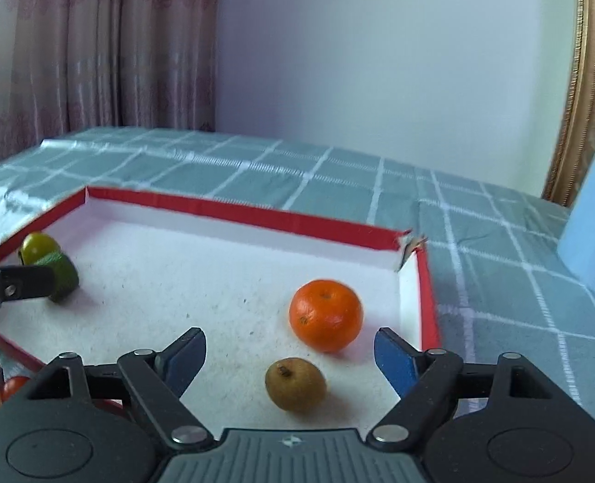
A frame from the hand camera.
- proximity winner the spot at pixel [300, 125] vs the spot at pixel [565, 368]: the spot at pixel [565, 368]
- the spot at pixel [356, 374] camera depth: 187 mm
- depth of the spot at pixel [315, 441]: 55 mm
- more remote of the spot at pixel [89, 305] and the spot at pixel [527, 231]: the spot at pixel [527, 231]
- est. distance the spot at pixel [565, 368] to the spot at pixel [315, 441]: 249 mm
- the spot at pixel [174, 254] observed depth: 271 mm
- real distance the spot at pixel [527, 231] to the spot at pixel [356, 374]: 354 mm
